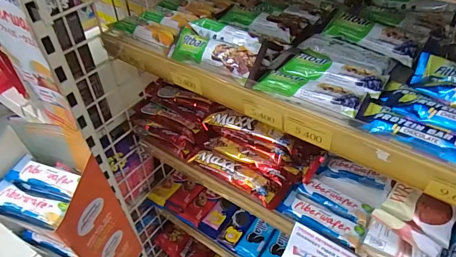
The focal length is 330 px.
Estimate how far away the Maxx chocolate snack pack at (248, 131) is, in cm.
52.3
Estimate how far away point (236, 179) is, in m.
0.500
